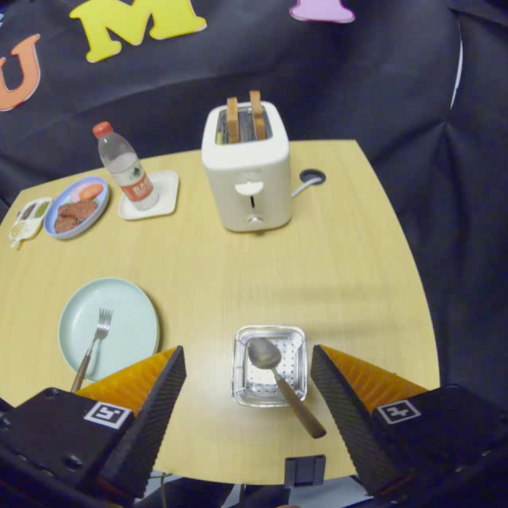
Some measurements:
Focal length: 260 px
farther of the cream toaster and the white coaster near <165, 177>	The white coaster
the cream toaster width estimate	0.111m
